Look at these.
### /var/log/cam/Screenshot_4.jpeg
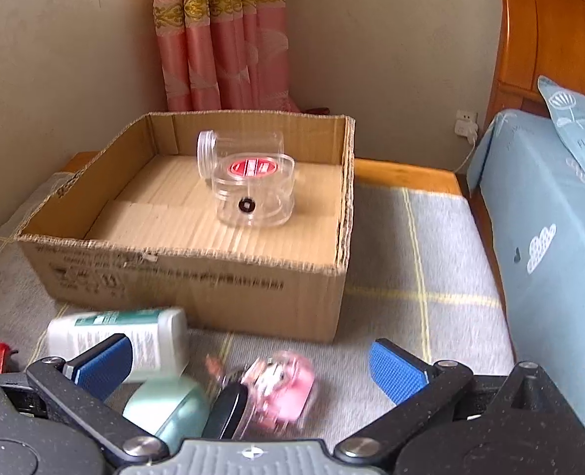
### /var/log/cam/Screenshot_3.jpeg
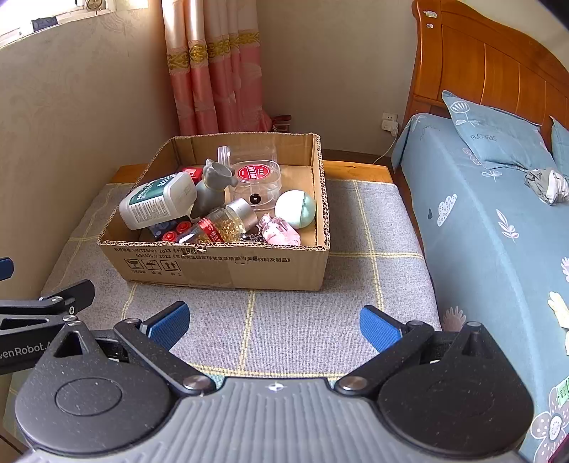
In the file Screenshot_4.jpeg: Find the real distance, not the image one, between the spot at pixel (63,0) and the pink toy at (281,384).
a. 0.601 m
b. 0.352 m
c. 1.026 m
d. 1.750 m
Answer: a
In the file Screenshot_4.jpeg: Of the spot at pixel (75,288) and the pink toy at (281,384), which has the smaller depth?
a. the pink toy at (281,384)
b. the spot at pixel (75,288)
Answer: a
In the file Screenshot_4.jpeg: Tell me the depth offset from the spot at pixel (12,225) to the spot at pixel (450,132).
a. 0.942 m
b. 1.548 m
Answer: a
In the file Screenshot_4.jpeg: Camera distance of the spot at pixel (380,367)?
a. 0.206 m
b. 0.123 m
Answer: b
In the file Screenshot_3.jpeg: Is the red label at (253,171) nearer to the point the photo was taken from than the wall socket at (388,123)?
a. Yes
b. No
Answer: a
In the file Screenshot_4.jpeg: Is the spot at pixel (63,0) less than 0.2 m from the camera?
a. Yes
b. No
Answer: b
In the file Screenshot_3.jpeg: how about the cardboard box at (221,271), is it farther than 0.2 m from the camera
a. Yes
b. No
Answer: a
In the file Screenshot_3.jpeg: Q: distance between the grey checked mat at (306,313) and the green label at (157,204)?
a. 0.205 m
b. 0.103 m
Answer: a
